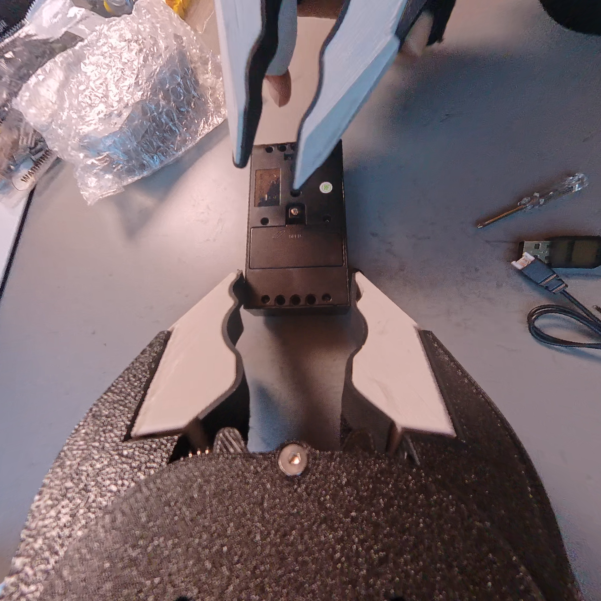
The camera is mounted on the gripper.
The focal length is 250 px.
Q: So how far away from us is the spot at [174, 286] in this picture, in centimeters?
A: 17.5
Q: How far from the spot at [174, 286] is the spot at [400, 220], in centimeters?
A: 15.7
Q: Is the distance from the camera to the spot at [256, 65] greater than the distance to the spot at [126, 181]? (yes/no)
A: No.
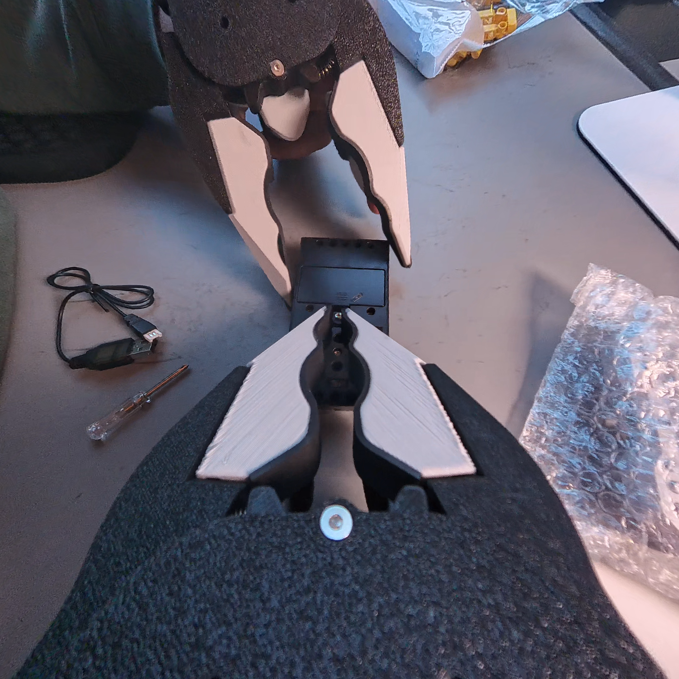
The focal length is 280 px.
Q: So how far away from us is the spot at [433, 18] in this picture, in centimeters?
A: 25.7
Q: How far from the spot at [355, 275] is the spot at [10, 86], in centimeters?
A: 27.1
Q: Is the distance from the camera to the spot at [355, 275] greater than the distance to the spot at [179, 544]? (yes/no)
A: Yes.
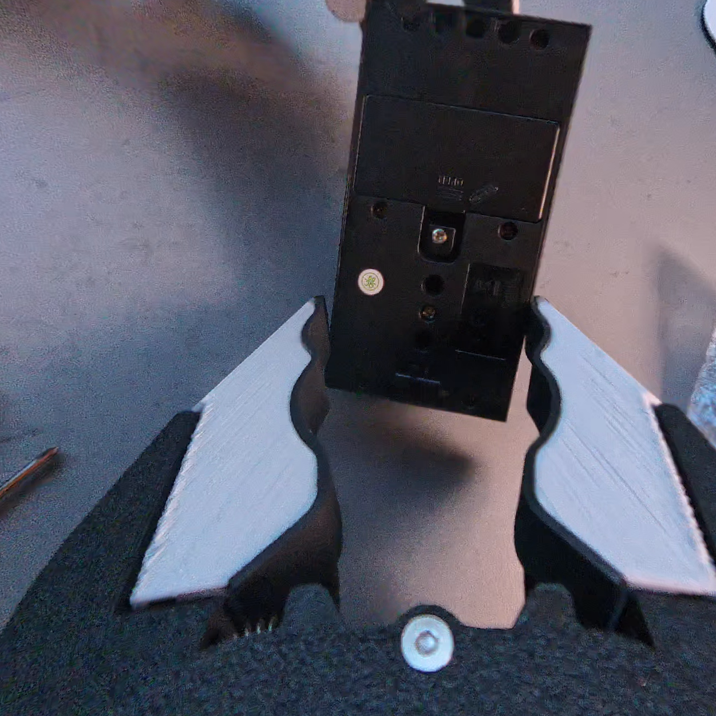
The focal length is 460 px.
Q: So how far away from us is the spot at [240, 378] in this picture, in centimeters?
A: 10.4
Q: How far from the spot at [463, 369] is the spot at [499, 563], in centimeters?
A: 7.0
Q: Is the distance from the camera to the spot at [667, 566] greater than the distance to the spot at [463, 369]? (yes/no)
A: No.
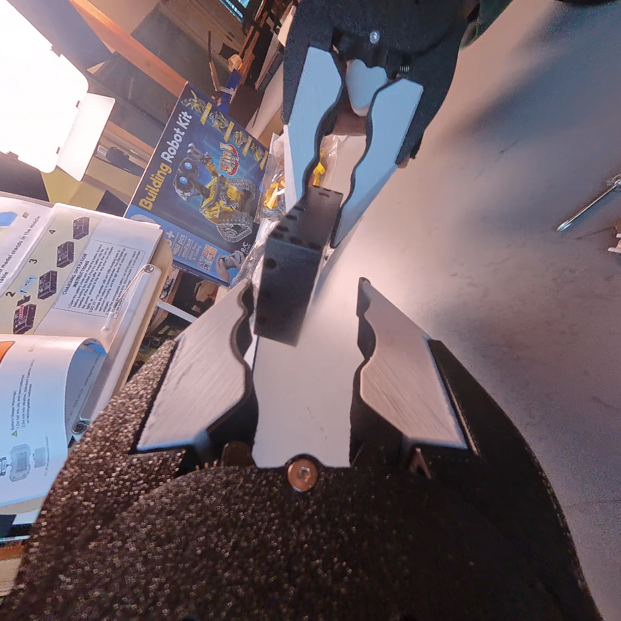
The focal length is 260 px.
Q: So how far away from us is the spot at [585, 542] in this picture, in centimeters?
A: 10.5
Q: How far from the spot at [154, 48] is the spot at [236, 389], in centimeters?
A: 560.4
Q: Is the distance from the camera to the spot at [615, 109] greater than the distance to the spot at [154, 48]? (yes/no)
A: No.
